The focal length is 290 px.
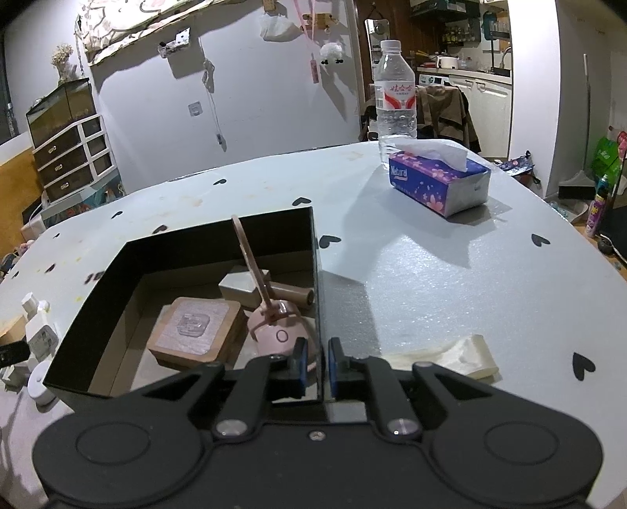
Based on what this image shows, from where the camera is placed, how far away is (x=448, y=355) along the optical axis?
179mm

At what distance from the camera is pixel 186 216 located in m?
0.427

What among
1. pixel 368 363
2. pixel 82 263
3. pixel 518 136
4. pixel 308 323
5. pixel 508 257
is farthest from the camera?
pixel 518 136

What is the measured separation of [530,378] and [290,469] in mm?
194

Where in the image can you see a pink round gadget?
(280, 332)

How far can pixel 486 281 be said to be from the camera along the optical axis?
234 millimetres

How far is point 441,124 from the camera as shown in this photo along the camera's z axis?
0.969 m

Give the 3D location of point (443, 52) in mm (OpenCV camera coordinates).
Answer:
(1329, -2356, 2268)

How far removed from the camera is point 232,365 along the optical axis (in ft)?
0.667

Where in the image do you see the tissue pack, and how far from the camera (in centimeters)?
[439,182], 30.2 centimeters

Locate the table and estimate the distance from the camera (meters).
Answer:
[450,274], 0.249 meters

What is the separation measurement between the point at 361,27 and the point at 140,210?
1.064 meters

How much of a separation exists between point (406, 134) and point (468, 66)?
2.577m

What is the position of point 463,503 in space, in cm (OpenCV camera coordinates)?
(2.4, 3.8, 3.2)

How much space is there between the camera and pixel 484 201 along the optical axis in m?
0.330

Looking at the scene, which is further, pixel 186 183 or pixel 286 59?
pixel 286 59

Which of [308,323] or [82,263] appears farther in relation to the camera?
[82,263]

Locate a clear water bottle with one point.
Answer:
(394, 90)

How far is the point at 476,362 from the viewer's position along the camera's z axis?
0.167m

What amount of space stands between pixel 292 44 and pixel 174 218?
34.36 inches

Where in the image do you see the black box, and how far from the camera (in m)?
[189, 246], 0.256 m

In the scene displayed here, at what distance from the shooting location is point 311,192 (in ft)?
1.383
